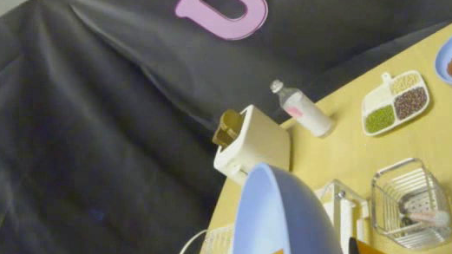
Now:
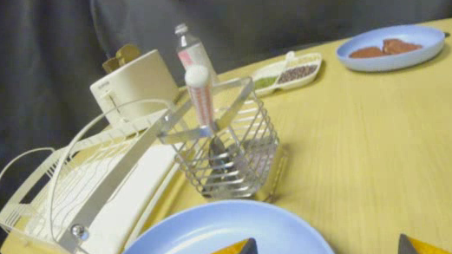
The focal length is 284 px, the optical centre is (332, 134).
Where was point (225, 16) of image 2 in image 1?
[291, 45]
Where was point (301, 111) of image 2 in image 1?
[436, 144]
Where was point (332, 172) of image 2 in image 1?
out of view
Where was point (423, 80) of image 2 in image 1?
out of view
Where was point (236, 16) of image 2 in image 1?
[304, 40]
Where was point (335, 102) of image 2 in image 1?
out of view
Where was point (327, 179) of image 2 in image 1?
out of view
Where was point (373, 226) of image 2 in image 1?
out of view
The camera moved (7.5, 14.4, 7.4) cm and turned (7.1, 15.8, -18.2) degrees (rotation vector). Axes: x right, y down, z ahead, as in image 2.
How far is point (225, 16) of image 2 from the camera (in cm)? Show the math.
Match in image 1: (291, 45)
Lens distortion: too large to triangulate
Depth ≈ 81.8 cm
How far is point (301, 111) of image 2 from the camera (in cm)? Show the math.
Match in image 1: (436, 144)
Lens distortion: too large to triangulate
Depth ≈ 38.8 cm
